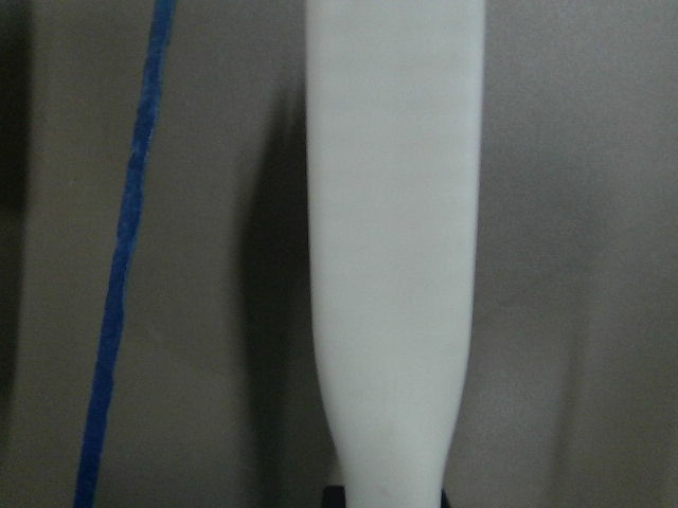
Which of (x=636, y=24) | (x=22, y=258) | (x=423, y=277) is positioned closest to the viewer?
(x=423, y=277)

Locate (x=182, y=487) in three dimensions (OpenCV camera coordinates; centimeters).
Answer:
(-7.1, 10.6, 22.1)

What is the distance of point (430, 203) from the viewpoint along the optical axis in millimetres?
105

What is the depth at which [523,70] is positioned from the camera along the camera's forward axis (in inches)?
8.05

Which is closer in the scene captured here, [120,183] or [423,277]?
[423,277]

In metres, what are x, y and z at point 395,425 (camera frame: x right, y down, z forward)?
(0.012, 0.039, 0.109)

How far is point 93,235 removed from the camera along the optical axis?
0.220 meters

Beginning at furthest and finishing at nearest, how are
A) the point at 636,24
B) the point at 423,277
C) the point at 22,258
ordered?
the point at 22,258 → the point at 636,24 → the point at 423,277

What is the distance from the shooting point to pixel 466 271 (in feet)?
0.360

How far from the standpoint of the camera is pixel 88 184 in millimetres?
220

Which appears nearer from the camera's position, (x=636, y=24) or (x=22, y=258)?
(x=636, y=24)

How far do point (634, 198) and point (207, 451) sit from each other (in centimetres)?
21.5

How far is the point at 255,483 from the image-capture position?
8.61 inches

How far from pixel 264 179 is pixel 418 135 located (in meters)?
0.122

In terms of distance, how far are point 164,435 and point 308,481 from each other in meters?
0.068

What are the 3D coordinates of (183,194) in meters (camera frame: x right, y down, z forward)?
(-0.069, -0.026, 0.217)

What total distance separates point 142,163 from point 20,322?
9.3 centimetres

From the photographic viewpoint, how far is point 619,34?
0.202m

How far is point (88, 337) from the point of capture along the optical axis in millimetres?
222

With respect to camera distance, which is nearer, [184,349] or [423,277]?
[423,277]

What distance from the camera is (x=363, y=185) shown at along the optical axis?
0.104m

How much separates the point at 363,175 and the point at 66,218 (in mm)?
174

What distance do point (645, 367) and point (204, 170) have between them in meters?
0.207
